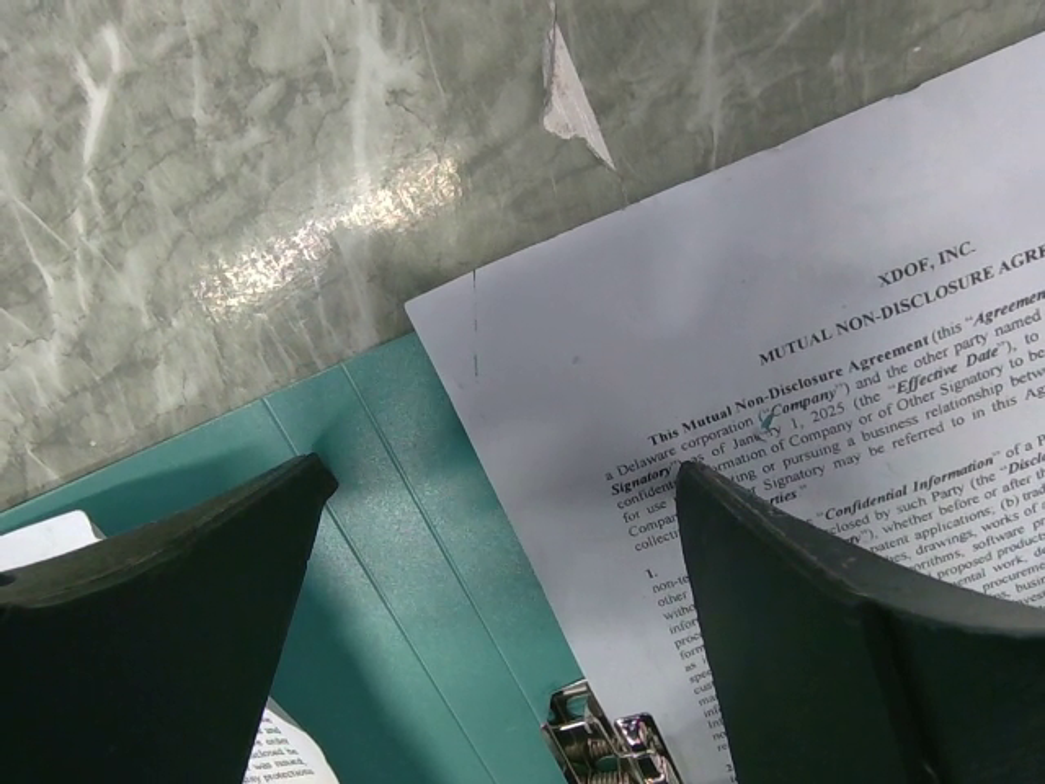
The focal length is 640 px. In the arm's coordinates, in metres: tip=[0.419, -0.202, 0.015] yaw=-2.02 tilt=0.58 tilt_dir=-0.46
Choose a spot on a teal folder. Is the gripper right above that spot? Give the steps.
Teal folder: pixel (426, 654)
Going straight down, the gripper lands at: (495, 470)
Offset right in the image ≈ -0.018 m
Offset up in the image ≈ -0.054 m
Image right, in the arm's axes = (cos(yaw), sin(yaw)) = (cos(-2.02), sin(-2.02)) = (-0.434, -0.901)
Image up, in the arm's axes = (-sin(yaw), cos(yaw)) = (0.901, -0.434)
Move = offset right × image right + offset up × image up = -0.018 × (-0.434, -0.901) + (-0.054) × (0.901, -0.434) = (-0.041, 0.040) m
Target = tip + move = (0.419, -0.202) + (-0.041, 0.040) = (0.378, -0.162) m
Length of the move = √((-0.041)² + 0.040²) = 0.057 m
Lined up (within 0.02 m)? 0.057 ≥ 0.02, so no
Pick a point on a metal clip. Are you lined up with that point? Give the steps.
Metal clip: pixel (596, 750)
Going straight down, the gripper lands at: (495, 470)
Offset right in the image ≈ 0.028 m
Offset up in the image ≈ -0.086 m
Image right, in the arm's axes = (cos(yaw), sin(yaw)) = (cos(-2.02), sin(-2.02)) = (-0.434, -0.901)
Image up, in the arm's axes = (-sin(yaw), cos(yaw)) = (0.901, -0.434)
Move = offset right × image right + offset up × image up = 0.028 × (-0.434, -0.901) + (-0.086) × (0.901, -0.434) = (-0.090, 0.012) m
Target = tip + move = (0.419, -0.202) + (-0.090, 0.012) = (0.329, -0.190) m
Length of the move = √((-0.090)² + 0.012²) = 0.091 m
Lined up (within 0.02 m)? 0.091 ≥ 0.02, so no
